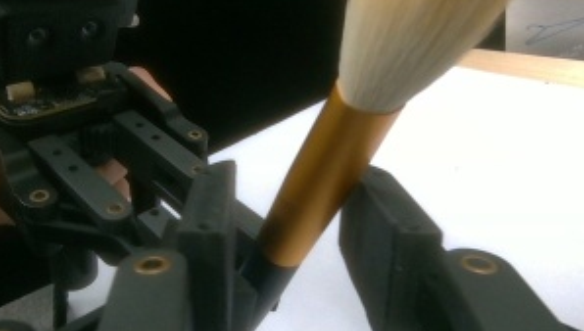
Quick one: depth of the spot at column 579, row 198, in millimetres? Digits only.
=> 303
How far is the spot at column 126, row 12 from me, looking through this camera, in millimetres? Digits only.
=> 177
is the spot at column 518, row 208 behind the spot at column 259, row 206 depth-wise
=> Nope
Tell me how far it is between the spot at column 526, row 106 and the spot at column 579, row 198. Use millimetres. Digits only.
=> 143
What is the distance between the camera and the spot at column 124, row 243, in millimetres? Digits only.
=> 119
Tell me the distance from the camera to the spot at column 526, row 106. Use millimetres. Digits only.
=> 420
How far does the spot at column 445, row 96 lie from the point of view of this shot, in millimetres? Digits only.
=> 479
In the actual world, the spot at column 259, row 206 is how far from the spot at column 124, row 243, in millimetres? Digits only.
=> 274
